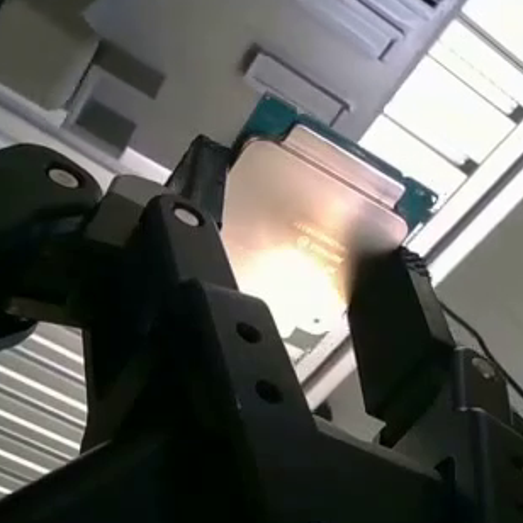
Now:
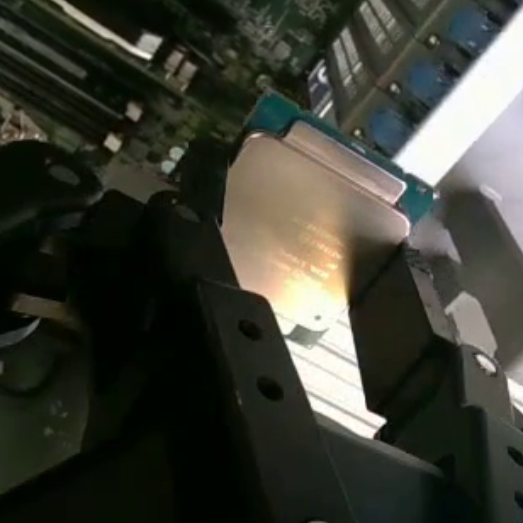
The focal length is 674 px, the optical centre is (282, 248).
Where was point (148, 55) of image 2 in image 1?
out of view
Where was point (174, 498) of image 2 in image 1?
on the gripper
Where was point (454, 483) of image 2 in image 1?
on the gripper
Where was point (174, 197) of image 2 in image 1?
on the gripper
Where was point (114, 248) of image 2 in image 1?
on the gripper
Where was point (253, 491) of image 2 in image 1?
on the gripper
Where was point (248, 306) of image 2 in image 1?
on the gripper
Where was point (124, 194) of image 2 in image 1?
on the gripper
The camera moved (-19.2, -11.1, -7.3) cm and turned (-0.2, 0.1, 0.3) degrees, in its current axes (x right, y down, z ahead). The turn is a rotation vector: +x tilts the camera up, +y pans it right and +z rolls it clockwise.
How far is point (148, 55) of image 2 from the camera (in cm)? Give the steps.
Same point in image 1: out of view, so can't triangulate
Estimated depth ≈ 26.8 cm
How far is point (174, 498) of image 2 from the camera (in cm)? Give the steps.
Same point in image 1: it moves with the camera, so can't triangulate
Estimated depth ≈ 7.1 cm
